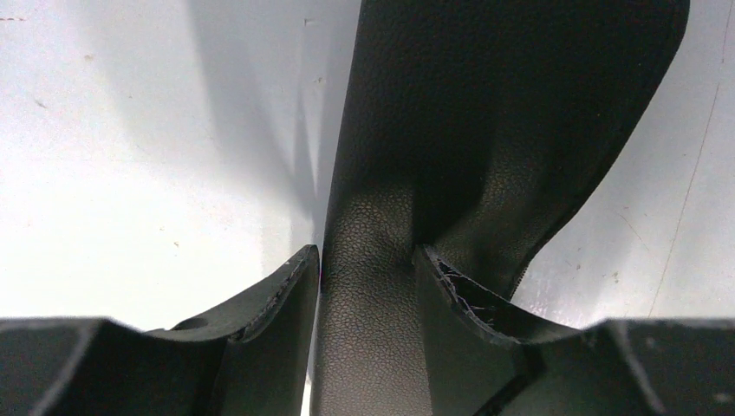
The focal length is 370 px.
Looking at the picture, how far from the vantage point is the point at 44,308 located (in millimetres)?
156

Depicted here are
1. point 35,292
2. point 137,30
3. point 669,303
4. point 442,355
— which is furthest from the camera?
point 669,303

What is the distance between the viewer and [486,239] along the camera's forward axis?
0.159 meters

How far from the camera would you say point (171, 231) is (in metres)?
0.150

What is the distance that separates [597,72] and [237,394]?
0.154 meters

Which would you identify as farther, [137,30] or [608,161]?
[608,161]

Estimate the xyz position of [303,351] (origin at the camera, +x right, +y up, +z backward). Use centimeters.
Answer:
(-2.1, -4.6, -11.8)

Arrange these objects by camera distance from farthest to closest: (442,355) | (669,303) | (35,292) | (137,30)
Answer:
(669,303), (35,292), (137,30), (442,355)

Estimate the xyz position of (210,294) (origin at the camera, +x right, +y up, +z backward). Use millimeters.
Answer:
(-71, -38, -164)

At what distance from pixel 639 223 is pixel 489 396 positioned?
0.167 m

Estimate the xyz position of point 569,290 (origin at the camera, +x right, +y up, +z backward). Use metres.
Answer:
(0.104, -0.043, -0.194)

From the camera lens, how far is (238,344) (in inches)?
2.42

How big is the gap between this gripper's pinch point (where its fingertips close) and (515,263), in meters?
0.070

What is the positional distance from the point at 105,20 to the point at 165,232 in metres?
0.077

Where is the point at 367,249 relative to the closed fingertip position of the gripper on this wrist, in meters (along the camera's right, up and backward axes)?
(0.000, 0.003, 0.001)

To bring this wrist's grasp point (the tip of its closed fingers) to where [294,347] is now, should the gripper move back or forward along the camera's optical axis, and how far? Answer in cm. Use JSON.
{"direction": "back", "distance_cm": 4.5}

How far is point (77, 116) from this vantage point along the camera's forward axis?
0.128m

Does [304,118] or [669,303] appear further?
[669,303]

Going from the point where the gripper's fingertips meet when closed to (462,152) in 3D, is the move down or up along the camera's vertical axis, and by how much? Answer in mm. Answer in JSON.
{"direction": "up", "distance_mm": 40}

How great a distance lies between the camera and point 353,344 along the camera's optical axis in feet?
0.545

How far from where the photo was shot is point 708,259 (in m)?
0.199

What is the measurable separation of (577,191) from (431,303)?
92mm

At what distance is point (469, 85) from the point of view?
0.130 metres

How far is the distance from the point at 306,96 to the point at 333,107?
1.0cm

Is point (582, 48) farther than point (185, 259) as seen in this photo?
No

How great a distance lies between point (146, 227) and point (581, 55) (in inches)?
6.98

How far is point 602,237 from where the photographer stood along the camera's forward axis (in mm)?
183
